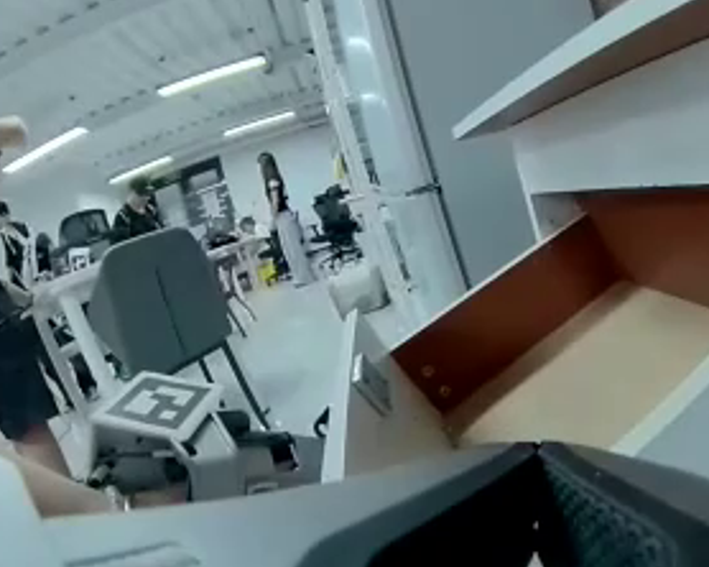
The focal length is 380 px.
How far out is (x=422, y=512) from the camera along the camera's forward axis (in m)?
0.074

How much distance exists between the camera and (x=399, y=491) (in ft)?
0.270

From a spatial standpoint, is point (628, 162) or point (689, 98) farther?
point (628, 162)

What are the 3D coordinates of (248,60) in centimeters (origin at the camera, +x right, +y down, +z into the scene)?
(-126.4, -225.6, 399.8)

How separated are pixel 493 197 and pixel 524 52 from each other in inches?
12.69

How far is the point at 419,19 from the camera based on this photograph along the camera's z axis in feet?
2.145

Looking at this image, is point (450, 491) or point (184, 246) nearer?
point (450, 491)

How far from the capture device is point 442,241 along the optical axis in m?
0.738

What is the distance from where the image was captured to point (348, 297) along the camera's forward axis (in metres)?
2.716

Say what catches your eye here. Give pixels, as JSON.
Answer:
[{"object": "open drawer", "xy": [598, 348]}]

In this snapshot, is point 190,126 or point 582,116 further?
point 190,126

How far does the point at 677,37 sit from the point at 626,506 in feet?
0.612

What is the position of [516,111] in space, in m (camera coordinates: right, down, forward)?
(0.116, -0.136, 0.264)

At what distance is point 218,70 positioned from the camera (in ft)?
13.152

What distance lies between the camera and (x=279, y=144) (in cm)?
462.9

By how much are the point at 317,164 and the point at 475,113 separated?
15.090 feet

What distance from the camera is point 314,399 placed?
5.595 ft

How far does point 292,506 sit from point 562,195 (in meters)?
0.375
